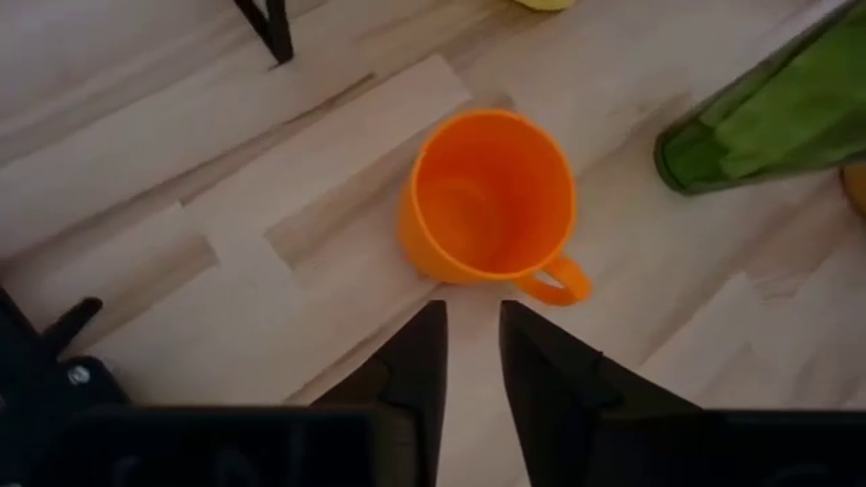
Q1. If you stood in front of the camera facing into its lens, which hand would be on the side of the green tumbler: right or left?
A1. left

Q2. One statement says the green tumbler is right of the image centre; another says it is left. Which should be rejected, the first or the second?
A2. the second

